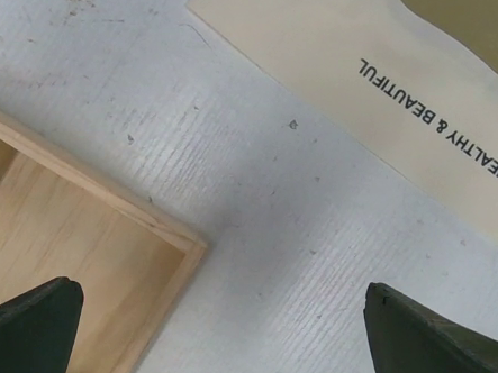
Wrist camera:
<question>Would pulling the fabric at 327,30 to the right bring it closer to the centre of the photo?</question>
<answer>No</answer>
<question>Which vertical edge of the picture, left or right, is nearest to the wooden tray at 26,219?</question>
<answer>Left</answer>
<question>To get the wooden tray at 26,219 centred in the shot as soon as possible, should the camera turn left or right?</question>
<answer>Left</answer>
